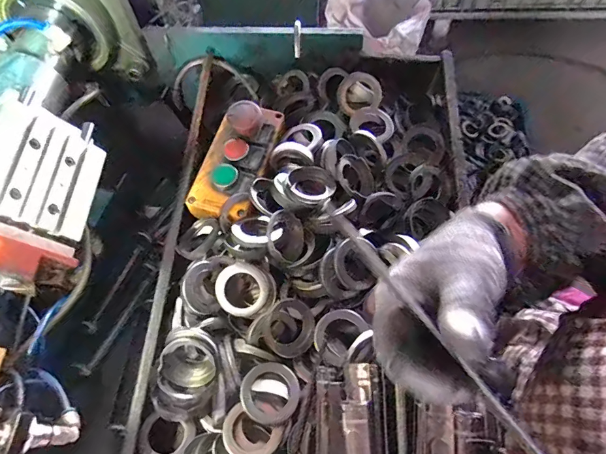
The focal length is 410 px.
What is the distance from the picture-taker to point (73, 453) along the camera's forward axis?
0.67 m

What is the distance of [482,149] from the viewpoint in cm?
110.3

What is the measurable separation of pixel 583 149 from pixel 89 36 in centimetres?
55.1

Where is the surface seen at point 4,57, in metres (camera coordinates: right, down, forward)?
(-0.315, -0.180, 0.424)

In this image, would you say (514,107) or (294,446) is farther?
(514,107)

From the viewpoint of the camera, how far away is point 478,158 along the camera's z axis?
3.590 feet

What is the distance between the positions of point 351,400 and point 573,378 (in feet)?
0.53

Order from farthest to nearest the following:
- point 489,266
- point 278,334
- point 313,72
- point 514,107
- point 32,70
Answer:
point 514,107, point 313,72, point 32,70, point 278,334, point 489,266

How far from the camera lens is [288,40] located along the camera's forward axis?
0.54 metres

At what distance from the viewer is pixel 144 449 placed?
1.241 ft

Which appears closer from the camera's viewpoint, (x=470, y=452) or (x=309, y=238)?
(x=470, y=452)

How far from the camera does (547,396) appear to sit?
0.26 metres

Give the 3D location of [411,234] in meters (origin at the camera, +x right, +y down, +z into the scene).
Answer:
(0.114, 0.008, 0.438)

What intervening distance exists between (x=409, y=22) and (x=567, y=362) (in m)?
1.00

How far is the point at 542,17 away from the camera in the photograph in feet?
4.54

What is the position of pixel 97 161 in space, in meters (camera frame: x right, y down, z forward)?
(-0.181, -0.058, 0.357)

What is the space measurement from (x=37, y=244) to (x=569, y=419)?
0.37 m

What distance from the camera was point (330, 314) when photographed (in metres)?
0.40

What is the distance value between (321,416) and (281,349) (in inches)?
2.74

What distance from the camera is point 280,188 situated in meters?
0.45

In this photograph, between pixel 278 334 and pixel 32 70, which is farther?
pixel 32 70

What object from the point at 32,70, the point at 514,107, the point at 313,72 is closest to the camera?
the point at 32,70

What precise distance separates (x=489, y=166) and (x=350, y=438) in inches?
37.00
